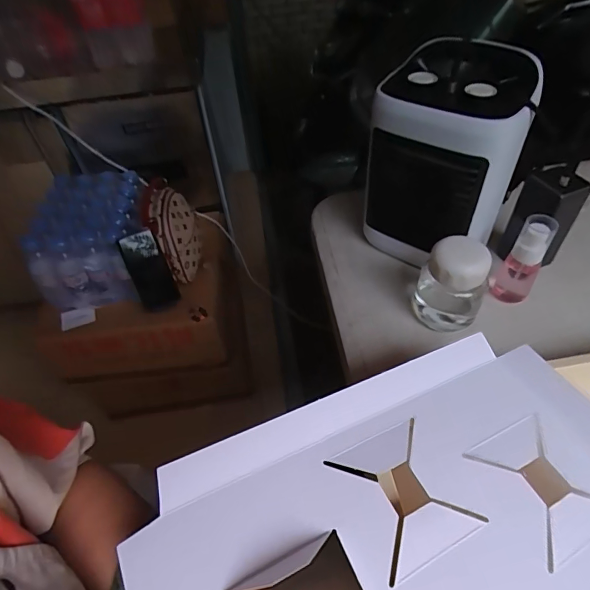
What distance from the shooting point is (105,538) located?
30.6 cm

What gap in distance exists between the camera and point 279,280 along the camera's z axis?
6.638 feet

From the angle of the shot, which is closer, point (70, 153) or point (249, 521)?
point (249, 521)

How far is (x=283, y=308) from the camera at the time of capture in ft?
4.490

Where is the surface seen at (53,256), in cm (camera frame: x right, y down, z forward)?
(-52.4, -8.4, 89.5)

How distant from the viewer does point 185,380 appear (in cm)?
115.4

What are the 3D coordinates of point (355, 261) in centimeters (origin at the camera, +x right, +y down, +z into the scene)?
(8.3, -4.6, 56.7)

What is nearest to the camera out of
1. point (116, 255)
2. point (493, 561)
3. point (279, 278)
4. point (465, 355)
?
point (493, 561)

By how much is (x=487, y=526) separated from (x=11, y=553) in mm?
295

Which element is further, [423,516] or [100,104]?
[100,104]

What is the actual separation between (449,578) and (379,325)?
0.940ft

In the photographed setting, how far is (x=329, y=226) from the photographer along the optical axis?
0.638 metres

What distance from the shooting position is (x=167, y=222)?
929 millimetres

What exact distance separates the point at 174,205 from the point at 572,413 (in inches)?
33.88

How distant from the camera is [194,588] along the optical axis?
10.05 inches

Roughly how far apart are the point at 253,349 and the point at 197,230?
36.7cm

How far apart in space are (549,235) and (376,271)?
202 millimetres

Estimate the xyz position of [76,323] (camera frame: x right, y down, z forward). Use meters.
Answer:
(-0.510, 0.067, 0.968)

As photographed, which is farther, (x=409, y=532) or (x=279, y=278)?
(x=279, y=278)

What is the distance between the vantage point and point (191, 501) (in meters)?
0.279

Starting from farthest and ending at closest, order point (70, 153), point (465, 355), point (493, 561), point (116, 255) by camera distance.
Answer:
point (70, 153) → point (116, 255) → point (465, 355) → point (493, 561)

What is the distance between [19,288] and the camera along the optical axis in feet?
4.545

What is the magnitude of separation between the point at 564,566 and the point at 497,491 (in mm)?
56
